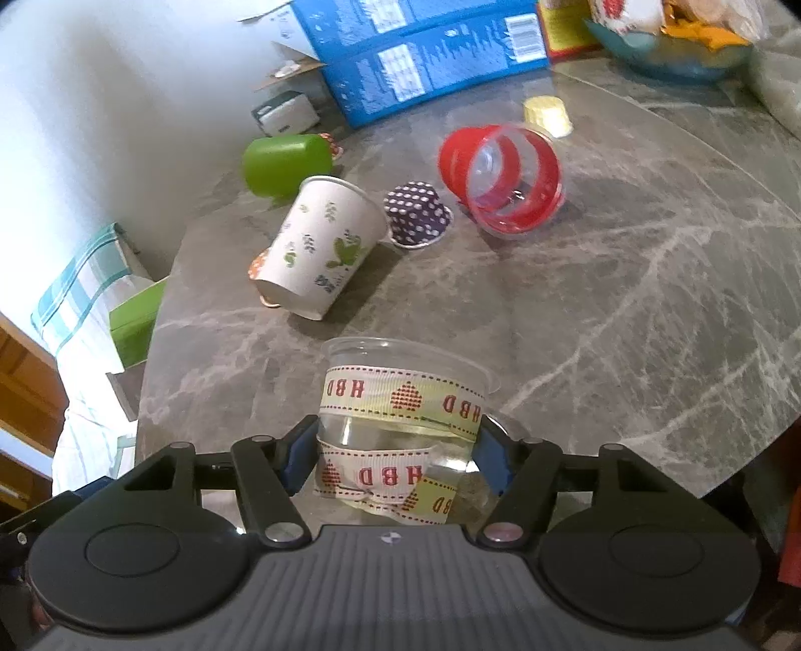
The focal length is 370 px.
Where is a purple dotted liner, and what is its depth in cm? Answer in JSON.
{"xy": [418, 213], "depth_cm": 25.1}
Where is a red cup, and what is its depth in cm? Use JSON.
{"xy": [505, 178], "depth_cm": 24.9}
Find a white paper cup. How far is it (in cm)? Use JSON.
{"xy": [320, 251], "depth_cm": 22.9}
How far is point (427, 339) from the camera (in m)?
0.22
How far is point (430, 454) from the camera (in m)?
0.11
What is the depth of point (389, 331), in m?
0.23
